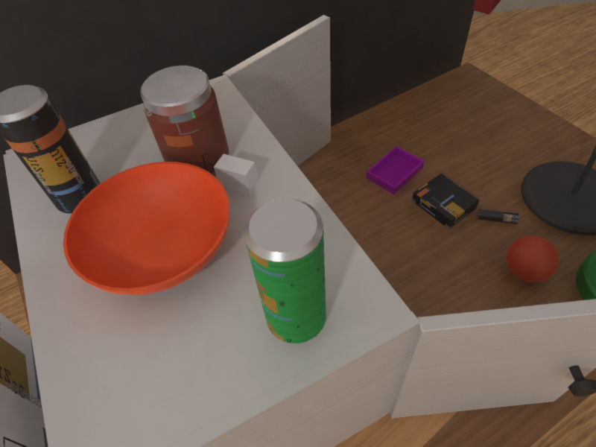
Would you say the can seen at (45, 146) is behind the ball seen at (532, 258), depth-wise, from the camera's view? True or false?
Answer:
False
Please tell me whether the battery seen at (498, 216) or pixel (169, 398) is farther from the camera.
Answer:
Farther: the battery seen at (498, 216)
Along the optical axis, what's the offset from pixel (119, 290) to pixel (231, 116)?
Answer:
8.2 in farther.
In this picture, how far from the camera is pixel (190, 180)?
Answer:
About 18.7 in.
